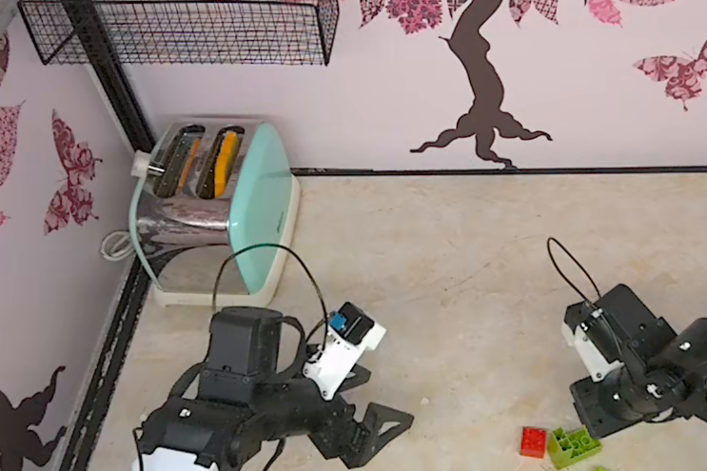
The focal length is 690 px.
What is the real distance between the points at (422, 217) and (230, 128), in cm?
34.1
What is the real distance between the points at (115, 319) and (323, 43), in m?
0.586
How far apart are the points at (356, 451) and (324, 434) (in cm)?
3.7
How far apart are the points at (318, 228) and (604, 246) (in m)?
0.479
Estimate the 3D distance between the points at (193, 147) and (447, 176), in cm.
44.3
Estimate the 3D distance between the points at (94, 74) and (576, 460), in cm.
90.6
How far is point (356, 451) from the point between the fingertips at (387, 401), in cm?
10.1
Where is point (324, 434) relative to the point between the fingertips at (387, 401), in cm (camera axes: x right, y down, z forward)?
-5.5, 1.4, -8.4
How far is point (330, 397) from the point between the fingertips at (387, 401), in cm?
10.6
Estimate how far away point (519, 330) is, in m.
1.037
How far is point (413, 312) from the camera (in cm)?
105.8
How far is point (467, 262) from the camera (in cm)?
111.8
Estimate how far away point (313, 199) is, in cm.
119.9
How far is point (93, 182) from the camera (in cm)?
106.2
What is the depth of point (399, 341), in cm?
102.1
